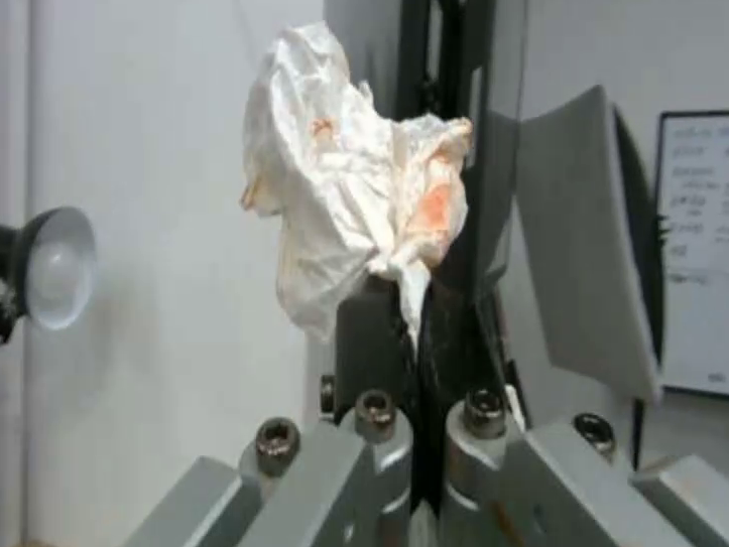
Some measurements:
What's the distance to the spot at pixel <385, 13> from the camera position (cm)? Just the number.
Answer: 87.0
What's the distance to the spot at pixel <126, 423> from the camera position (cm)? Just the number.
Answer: 78.6
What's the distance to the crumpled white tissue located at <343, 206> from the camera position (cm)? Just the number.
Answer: 12.5
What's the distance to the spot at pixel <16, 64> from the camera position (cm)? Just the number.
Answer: 79.8
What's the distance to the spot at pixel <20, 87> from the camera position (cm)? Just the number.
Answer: 79.9
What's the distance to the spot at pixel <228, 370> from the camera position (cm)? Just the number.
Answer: 72.2
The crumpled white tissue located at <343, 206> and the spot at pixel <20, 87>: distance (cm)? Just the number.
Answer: 90.5
